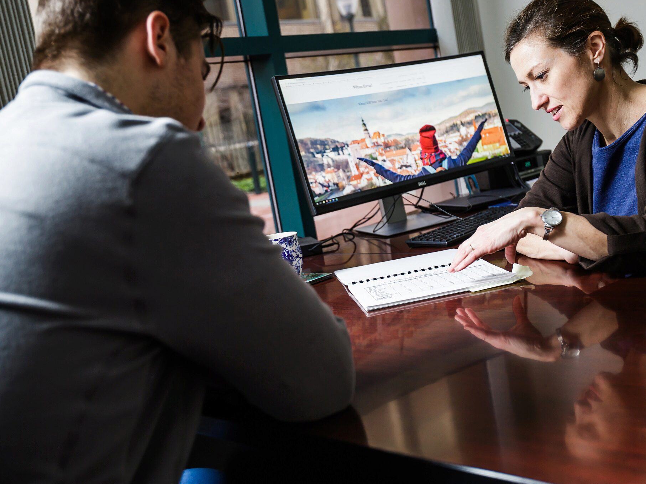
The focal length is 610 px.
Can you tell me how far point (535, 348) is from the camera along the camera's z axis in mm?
801

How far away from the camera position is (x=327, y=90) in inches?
70.0

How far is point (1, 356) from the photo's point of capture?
549mm

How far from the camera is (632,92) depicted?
1.44 meters

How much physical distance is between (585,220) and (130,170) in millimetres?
883

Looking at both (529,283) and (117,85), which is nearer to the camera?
(117,85)

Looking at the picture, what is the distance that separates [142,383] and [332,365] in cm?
20

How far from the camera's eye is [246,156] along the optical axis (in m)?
2.41

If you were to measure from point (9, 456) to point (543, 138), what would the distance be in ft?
9.08

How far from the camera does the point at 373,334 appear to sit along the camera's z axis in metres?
0.98

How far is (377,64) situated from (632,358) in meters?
1.86

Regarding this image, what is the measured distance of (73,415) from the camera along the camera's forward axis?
57 cm

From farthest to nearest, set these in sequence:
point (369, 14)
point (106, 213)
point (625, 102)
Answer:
point (369, 14)
point (625, 102)
point (106, 213)

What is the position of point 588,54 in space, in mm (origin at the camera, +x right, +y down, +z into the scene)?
(625, -441, 1430)

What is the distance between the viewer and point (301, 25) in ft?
8.01

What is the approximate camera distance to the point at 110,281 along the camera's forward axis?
0.58m

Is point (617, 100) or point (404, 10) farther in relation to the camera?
point (404, 10)

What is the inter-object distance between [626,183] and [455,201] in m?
0.69

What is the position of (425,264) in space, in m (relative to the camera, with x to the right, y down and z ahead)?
(0.23, 0.05, 1.35)

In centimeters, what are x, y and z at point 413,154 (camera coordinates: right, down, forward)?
(28, -27, 187)

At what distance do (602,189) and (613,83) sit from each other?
10.4 inches

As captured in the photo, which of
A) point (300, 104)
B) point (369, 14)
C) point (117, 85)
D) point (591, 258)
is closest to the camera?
point (117, 85)

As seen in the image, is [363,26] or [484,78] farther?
[363,26]
